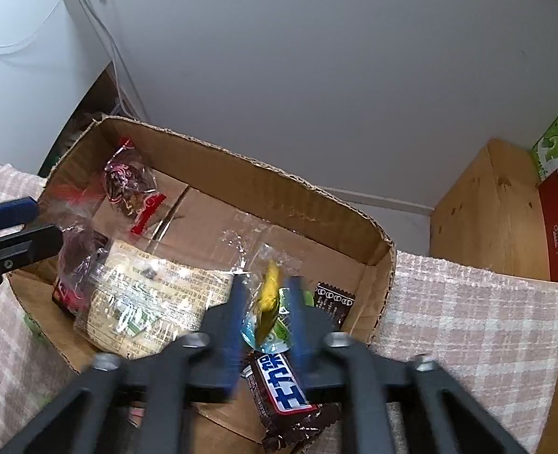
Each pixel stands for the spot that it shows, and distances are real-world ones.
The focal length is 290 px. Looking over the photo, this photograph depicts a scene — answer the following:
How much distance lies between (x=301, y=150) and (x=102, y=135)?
0.635 m

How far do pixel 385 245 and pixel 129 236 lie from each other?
202 mm

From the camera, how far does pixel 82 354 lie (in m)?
0.152

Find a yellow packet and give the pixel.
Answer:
[270,290]

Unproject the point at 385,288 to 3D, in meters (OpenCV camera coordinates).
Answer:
(0.057, 0.033, 0.145)

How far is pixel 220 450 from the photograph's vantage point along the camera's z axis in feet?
0.534

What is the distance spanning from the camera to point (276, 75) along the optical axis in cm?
56.1

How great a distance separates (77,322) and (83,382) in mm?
162

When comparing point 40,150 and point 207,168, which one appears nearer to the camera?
point 207,168

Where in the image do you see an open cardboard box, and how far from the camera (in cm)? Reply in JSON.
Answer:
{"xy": [242, 162], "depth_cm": 18.1}

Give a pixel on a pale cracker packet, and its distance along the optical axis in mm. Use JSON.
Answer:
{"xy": [149, 290], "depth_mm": 175}

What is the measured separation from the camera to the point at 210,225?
0.228 meters

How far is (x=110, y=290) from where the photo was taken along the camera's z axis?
0.177 m

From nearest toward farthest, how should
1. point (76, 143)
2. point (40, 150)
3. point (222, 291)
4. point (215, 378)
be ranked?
1. point (215, 378)
2. point (222, 291)
3. point (76, 143)
4. point (40, 150)

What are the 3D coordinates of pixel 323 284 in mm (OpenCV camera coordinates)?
(31, 40, 198)

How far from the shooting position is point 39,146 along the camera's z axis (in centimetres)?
43.1

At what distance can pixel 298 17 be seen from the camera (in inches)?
16.37

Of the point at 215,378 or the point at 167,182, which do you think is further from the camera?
the point at 167,182

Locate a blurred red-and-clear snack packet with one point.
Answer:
[73,242]

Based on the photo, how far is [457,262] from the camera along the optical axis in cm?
65.9

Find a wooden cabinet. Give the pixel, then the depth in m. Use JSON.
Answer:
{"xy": [491, 215], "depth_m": 0.529}

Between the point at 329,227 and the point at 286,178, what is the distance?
4.5 cm
